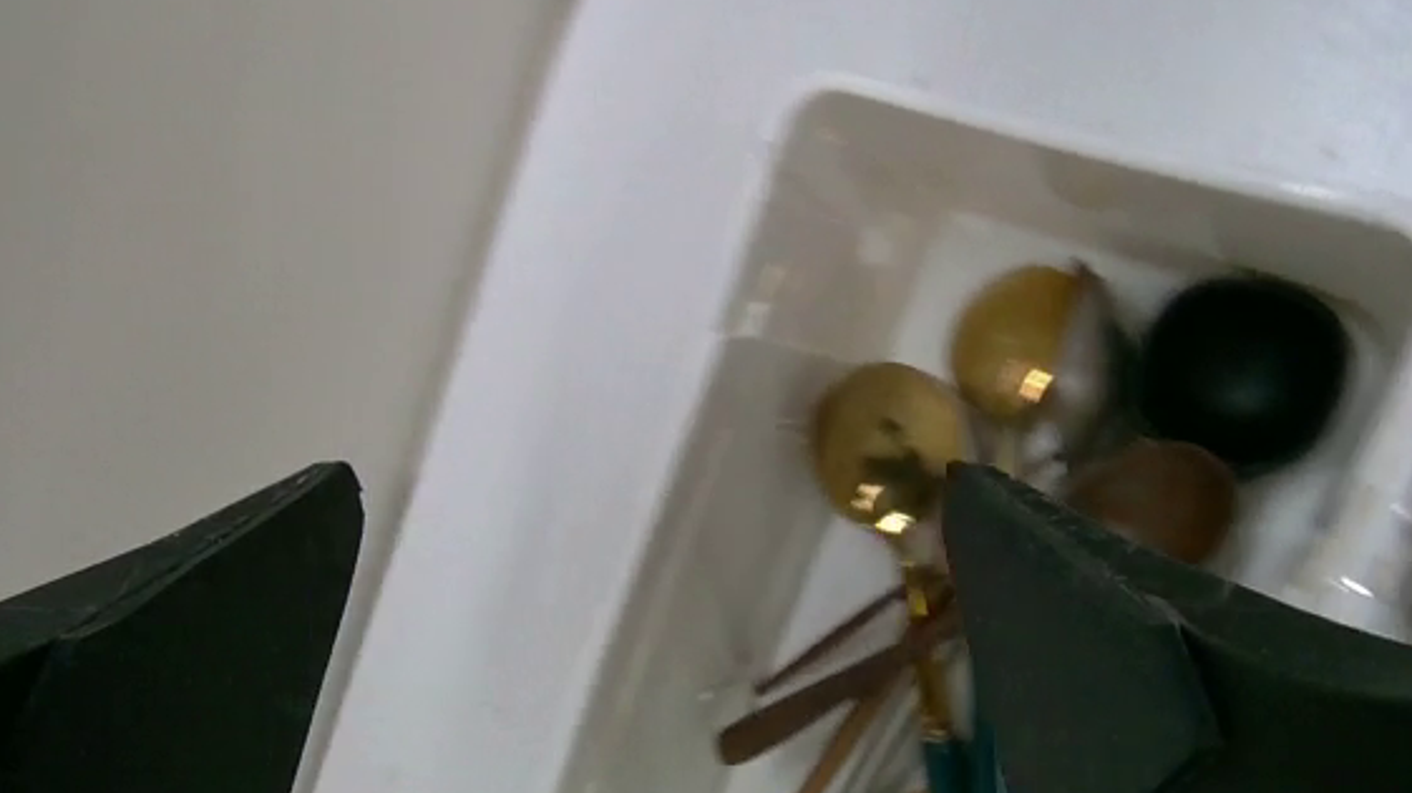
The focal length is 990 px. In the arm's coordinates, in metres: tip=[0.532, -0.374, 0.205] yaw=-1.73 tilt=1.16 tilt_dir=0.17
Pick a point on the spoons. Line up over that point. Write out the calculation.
Spoons: pixel (887, 444)
Where the gripper would land: (1017, 505)
Gap right in the picture ≈ -0.012 m
Gap up in the picture ≈ 0.014 m
Picture right, in the arm's axes = (cos(yaw), sin(yaw)) = (cos(-1.73), sin(-1.73)) = (-0.159, -0.987)
Picture up, in the arm's axes = (-sin(yaw), cos(yaw)) = (0.987, -0.159)
Move = gap right · picture right + gap up · picture up = -0.012 · (-0.159, -0.987) + 0.014 · (0.987, -0.159) = (0.016, 0.010) m
Target = tip + move = (0.532, -0.374) + (0.016, 0.010) = (0.548, -0.364) m
Distance to move = √(0.016² + 0.010²) = 0.019 m
Lined up already (within 0.02 m)? 0.019 < 0.02, so yes
